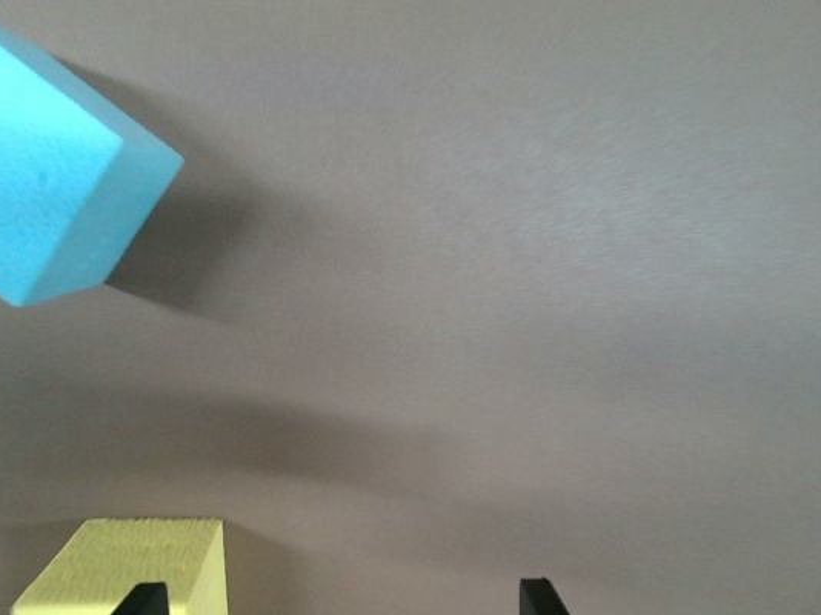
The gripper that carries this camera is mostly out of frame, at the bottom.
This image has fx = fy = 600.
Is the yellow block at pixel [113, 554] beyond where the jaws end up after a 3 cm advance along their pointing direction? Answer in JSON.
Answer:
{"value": true}
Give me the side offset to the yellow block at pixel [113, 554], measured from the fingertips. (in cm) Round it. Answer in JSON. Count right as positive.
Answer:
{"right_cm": -9}
